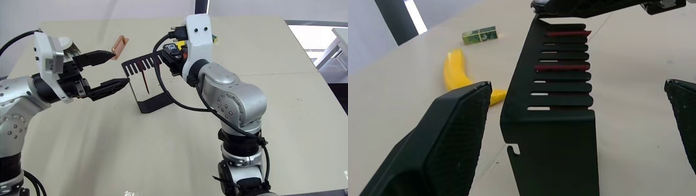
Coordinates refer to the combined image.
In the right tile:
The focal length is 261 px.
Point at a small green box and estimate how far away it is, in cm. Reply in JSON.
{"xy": [479, 34], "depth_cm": 53.8}
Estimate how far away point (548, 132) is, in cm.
12.6
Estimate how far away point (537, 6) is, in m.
0.191
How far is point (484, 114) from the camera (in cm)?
9.7
